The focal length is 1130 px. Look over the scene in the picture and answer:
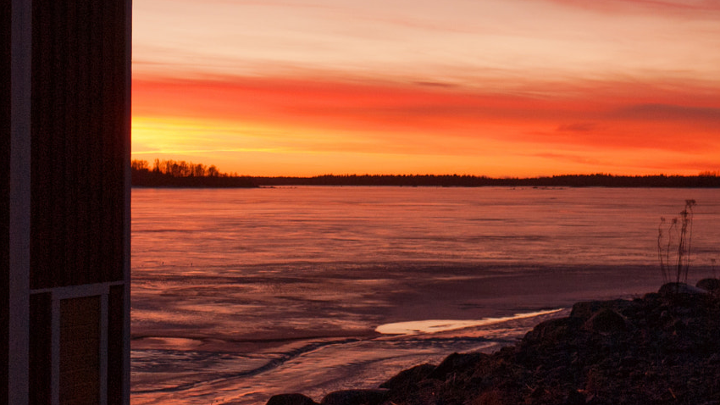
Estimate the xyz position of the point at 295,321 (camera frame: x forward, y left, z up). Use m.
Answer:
(26.82, 1.55, -2.78)

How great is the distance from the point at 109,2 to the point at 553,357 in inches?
363

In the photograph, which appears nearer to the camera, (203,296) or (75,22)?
(75,22)

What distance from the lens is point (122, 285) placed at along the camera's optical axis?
7.54 m

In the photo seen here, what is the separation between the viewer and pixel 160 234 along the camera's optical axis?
6038 centimetres

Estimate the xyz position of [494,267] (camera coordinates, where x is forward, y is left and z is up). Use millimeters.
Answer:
(42603, -4869, -2341)

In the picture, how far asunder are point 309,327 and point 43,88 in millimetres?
19457

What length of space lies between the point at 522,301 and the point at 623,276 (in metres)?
8.17

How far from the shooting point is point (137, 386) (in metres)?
18.2

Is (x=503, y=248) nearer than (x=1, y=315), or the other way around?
(x=1, y=315)

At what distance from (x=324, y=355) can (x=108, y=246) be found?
14.8 meters

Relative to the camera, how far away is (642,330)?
1575cm

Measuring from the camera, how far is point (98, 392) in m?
7.34

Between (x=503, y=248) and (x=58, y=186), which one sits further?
(x=503, y=248)

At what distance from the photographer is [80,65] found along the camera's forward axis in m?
7.13

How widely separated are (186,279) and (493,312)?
10.9m

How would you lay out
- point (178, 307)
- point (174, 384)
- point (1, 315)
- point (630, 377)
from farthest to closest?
point (178, 307) > point (174, 384) > point (630, 377) > point (1, 315)

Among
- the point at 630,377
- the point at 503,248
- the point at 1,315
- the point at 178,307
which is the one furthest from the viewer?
the point at 503,248

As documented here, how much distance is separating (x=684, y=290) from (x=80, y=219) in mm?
13372

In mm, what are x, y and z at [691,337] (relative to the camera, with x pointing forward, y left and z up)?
(14736, -4099, -1659)

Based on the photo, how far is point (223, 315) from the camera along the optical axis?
90.0 ft

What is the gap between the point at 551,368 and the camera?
14440mm

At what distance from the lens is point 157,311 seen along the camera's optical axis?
2783 cm
